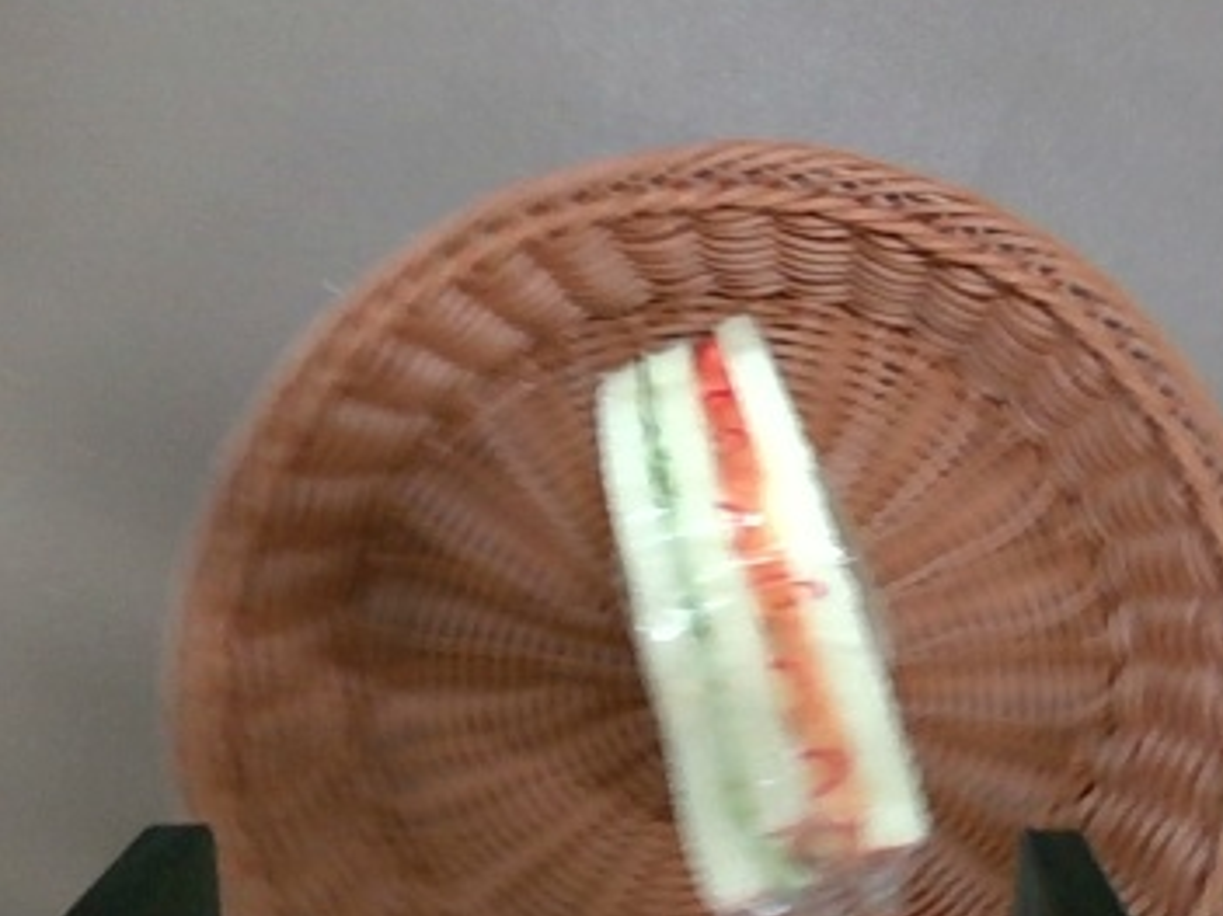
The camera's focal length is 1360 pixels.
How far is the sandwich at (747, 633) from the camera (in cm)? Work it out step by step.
True size ≈ 5.3 cm
Edges: (642, 665), (866, 599)
Apparent size = √((866 - 642)² + (665 - 599)²) = 234 px
Distance = focal length × true size / apparent size = 1360 × 5.3 / 234 = 30.8 cm
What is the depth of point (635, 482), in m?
0.338
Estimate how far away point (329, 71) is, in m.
0.392
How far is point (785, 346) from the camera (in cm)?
38.1
